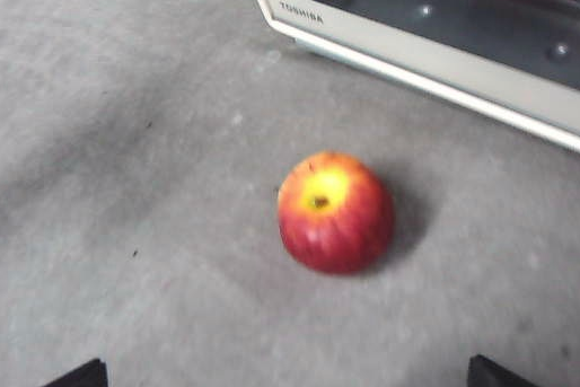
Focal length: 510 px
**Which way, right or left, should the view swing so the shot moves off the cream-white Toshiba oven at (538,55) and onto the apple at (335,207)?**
left

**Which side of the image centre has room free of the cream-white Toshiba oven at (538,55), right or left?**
left

